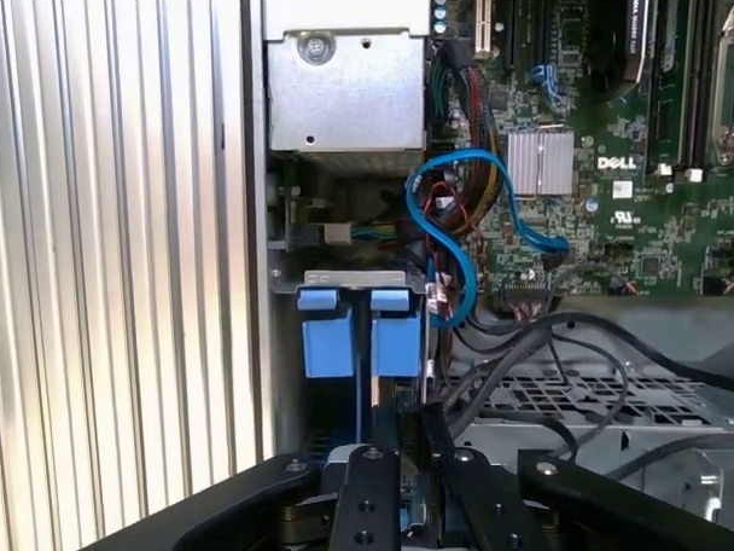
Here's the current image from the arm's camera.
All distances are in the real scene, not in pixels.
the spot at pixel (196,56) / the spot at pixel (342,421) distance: 28cm.
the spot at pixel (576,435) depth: 27cm.
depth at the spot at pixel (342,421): 32cm.
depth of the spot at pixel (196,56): 35cm.
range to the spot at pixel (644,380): 34cm.
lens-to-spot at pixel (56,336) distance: 38cm.
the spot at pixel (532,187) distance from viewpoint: 33cm.
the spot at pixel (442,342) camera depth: 29cm.
